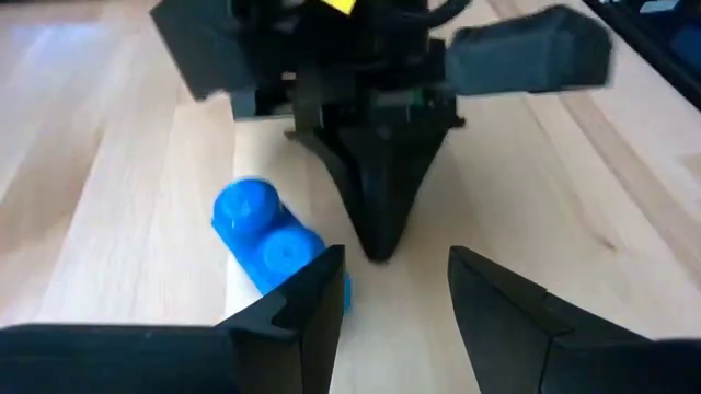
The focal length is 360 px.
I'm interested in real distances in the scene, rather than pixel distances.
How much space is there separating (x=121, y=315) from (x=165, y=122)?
5.58 inches

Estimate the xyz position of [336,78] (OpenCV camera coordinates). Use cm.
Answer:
(-0.7, -5.0, 14.3)

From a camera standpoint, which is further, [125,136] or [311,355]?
[125,136]

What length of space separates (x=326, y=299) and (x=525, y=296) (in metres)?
0.04

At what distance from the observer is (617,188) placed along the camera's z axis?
8.24 inches

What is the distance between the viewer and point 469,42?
10.3 centimetres

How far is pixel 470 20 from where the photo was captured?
0.34 m

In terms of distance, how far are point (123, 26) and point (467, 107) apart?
0.33 metres

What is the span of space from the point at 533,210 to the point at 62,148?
1.013 ft

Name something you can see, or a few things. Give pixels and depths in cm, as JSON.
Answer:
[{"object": "block", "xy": [268, 236], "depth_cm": 13.9}]

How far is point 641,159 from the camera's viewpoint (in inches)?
8.78

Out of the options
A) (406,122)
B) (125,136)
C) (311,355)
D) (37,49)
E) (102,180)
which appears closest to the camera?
(311,355)

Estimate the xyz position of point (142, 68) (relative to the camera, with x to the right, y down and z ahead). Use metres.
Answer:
(-0.177, -0.111, 0.295)

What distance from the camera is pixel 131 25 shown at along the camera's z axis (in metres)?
0.34

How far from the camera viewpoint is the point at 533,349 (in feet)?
0.20

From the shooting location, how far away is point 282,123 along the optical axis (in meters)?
0.25

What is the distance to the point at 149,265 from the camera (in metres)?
0.19

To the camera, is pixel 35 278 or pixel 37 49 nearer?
pixel 35 278
